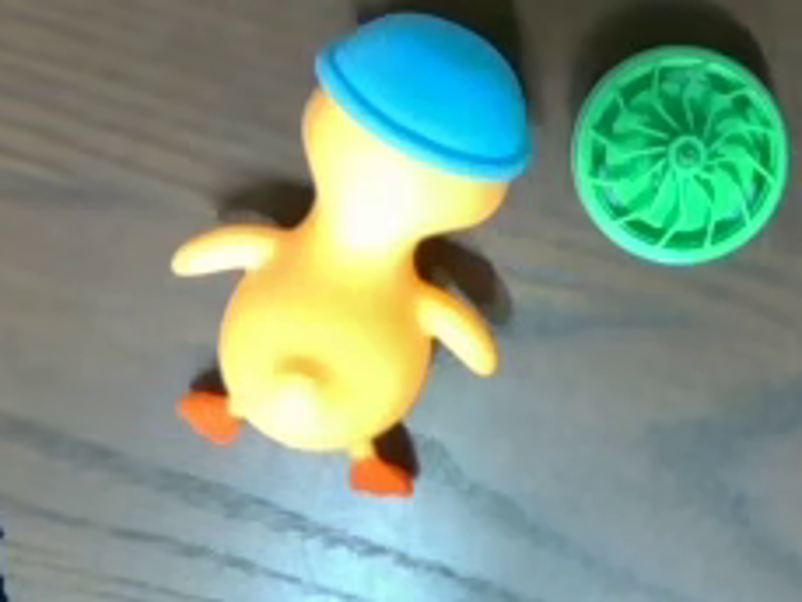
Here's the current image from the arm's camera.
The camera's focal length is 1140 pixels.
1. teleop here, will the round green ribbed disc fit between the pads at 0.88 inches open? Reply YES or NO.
NO
